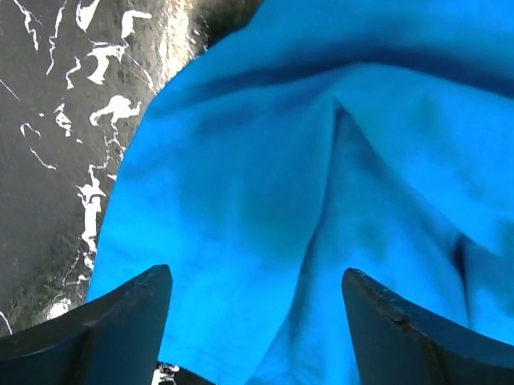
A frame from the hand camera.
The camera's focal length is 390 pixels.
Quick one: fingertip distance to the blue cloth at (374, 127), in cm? 6.9 cm
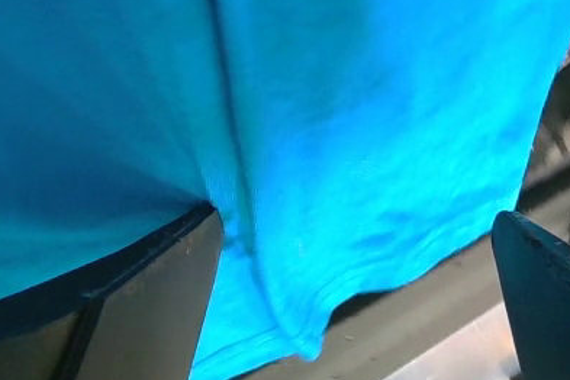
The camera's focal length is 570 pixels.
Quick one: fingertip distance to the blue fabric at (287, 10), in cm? 5.9 cm
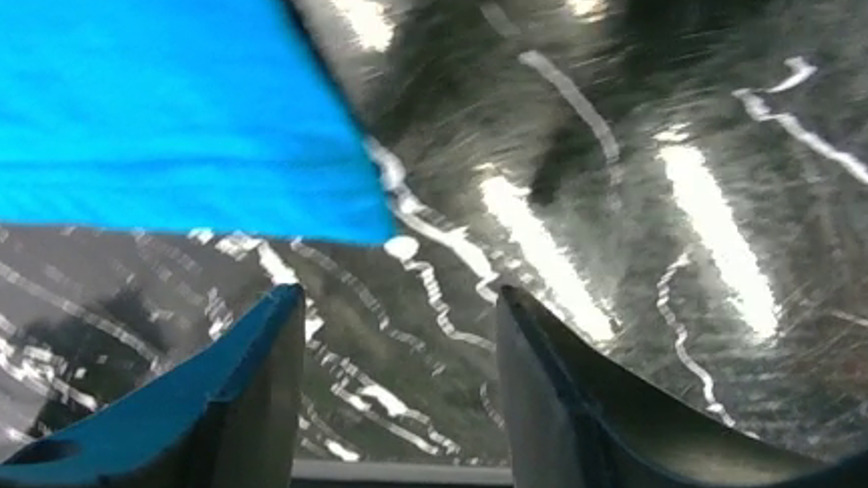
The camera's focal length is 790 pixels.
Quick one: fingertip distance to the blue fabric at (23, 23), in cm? 8.9 cm
